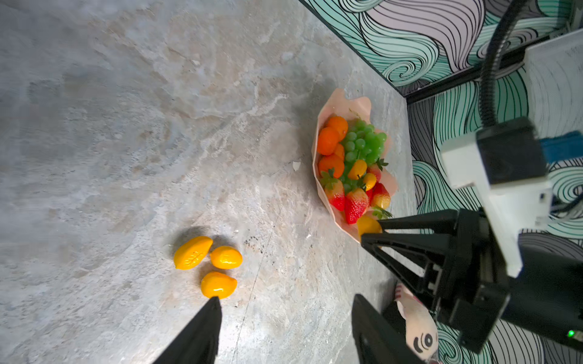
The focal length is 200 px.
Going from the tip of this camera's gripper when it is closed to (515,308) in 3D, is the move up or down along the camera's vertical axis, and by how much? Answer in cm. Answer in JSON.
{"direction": "down", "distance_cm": 2.8}

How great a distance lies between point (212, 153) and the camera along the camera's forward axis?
0.817 ft

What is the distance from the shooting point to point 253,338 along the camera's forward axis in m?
0.258

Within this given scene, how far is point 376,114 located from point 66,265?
634mm

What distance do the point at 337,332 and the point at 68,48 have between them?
487 mm

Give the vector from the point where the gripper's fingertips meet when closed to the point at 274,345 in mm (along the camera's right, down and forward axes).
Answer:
(-16, 150, 183)

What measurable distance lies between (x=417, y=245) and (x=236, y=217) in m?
0.196

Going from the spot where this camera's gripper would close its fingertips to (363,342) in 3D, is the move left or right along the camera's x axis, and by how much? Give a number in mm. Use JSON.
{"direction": "right", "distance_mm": 31}

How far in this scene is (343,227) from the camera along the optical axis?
1.060ft

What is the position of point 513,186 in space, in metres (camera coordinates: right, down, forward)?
(0.141, -0.001, 0.127)

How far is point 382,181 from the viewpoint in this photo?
43.4cm

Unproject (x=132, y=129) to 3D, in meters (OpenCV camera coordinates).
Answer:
(-0.151, -0.053, 0.200)

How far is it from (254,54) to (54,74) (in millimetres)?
224

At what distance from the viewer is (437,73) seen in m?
0.680

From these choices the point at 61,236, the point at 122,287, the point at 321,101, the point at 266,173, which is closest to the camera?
the point at 61,236

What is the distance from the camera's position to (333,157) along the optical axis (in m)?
0.342

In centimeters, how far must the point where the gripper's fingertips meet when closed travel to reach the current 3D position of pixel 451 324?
14.2

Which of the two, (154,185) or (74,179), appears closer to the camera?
(74,179)

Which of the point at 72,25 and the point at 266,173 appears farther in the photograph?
the point at 266,173

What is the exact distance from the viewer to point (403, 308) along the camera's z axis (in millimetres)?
427

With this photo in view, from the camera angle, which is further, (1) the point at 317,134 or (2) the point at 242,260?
(1) the point at 317,134

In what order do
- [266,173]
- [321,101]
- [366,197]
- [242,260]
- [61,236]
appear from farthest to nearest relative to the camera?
[321,101]
[366,197]
[266,173]
[242,260]
[61,236]

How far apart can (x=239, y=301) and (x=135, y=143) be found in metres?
0.200

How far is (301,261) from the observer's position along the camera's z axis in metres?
0.325

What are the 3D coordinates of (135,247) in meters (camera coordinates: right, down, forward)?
(-0.142, 0.052, 0.191)

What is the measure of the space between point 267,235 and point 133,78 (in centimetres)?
22.4

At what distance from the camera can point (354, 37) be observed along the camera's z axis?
534 millimetres
